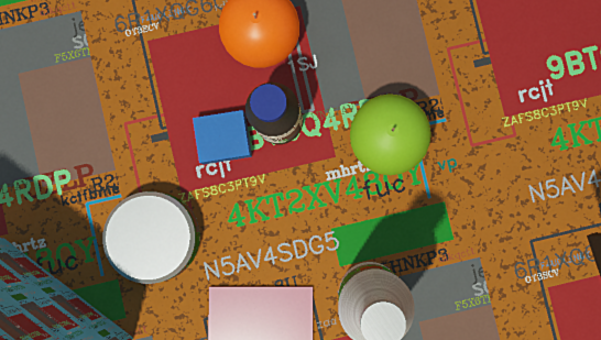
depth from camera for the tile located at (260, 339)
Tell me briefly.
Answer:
Measured from the camera, the tile located at (260, 339) is 73.1 cm away.
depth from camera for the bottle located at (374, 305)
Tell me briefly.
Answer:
Measured from the camera, the bottle located at (374, 305) is 50.6 cm away.
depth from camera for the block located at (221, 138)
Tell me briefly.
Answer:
Measured from the camera, the block located at (221, 138) is 72.9 cm away.
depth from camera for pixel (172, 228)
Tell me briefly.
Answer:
Measured from the camera, pixel (172, 228) is 71.3 cm away.
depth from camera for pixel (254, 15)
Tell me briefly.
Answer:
Measured from the camera, pixel (254, 15) is 67.9 cm away.
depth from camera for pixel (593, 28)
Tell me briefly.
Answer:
Measured from the camera, pixel (593, 28) is 74.1 cm away.
